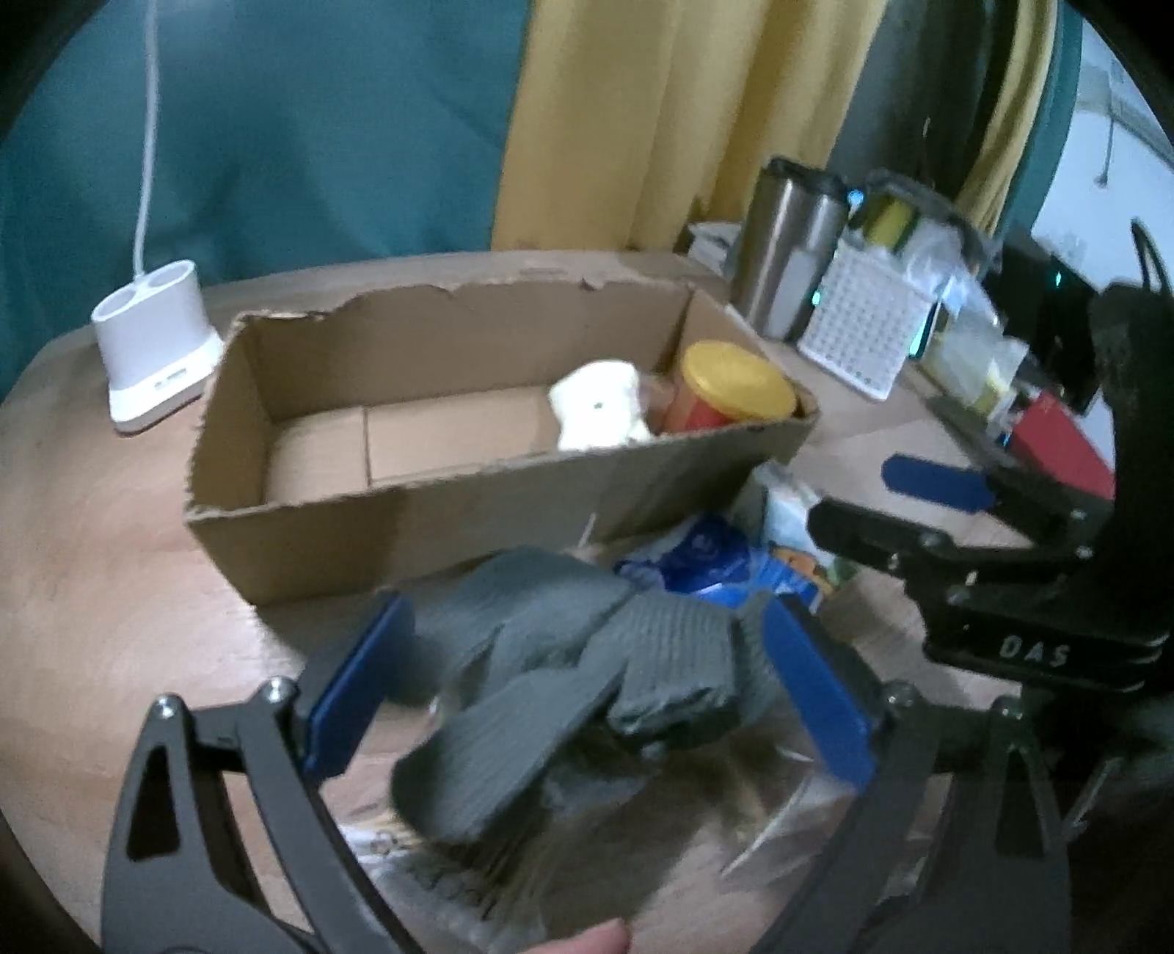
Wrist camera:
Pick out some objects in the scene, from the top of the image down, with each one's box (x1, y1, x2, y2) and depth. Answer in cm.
white object: [899, 216, 969, 296]; 25.9 cm
white object: [688, 222, 740, 275]; 48.9 cm
white object: [797, 239, 934, 401]; 31.7 cm
cardboard box: [185, 262, 817, 605]; 22.1 cm
red container yellow lid: [680, 341, 798, 420]; 18.8 cm
white object: [549, 360, 652, 451]; 21.2 cm
blue plastic package: [614, 514, 822, 612]; 17.5 cm
clear plastic bag: [711, 706, 948, 897]; 12.6 cm

